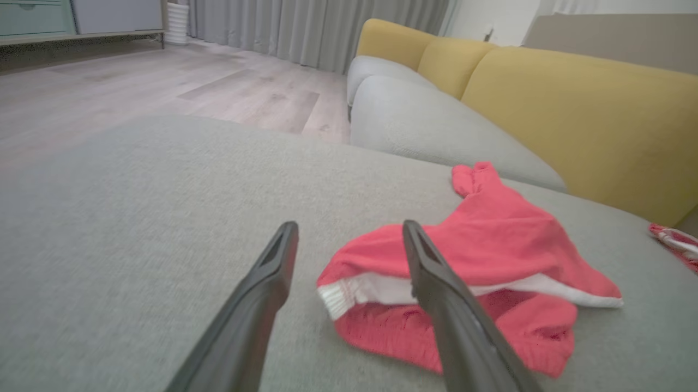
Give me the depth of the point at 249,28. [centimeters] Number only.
312.7

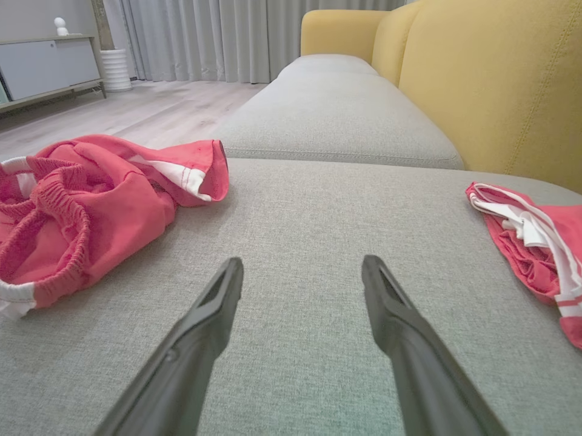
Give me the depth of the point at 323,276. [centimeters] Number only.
21.5

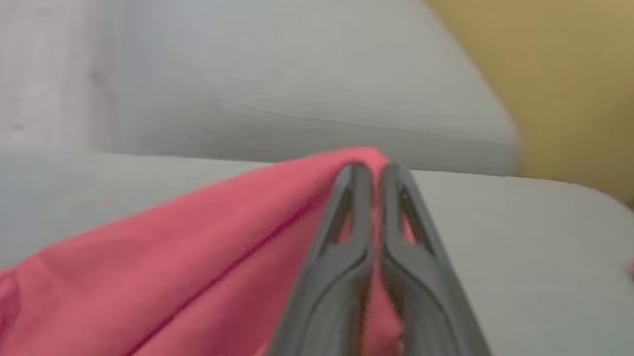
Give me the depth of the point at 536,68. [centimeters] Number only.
84.4

